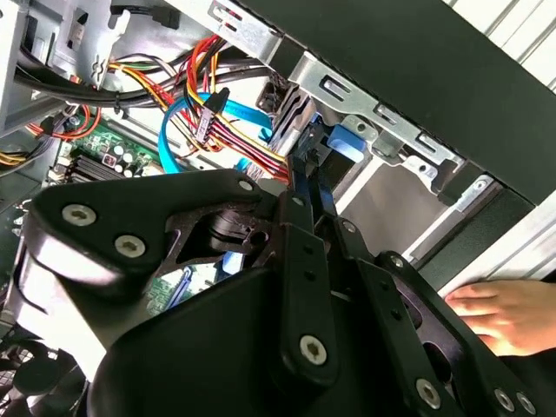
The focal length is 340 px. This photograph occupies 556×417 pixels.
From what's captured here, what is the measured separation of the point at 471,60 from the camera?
123mm

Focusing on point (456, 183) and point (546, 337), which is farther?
point (546, 337)

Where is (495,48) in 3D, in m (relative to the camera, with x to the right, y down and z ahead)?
(0.078, -0.057, 0.121)

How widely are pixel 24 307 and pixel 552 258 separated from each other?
482 mm

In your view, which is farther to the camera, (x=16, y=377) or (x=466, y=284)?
(x=466, y=284)

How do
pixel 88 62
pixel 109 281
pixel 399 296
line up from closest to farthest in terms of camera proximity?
pixel 109 281
pixel 399 296
pixel 88 62

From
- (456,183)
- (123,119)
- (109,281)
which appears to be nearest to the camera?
(109,281)

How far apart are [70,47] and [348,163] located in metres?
0.203

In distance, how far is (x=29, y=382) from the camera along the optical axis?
12.60 inches

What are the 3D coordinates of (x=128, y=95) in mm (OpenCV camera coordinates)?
(-110, -82, 252)

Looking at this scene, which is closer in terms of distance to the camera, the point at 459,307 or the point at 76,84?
the point at 76,84

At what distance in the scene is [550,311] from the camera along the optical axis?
378mm

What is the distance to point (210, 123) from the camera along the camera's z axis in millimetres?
157

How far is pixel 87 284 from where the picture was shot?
0.067 metres

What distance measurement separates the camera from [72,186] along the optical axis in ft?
0.252

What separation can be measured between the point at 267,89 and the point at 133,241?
22.4cm

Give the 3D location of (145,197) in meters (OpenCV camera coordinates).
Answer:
(-0.033, -0.002, 0.086)

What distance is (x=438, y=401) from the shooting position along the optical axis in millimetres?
67

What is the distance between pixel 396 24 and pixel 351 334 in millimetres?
103

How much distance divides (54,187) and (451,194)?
0.151m

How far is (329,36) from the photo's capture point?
121mm

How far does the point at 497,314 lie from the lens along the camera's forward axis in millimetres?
383

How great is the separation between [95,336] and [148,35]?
27.6cm
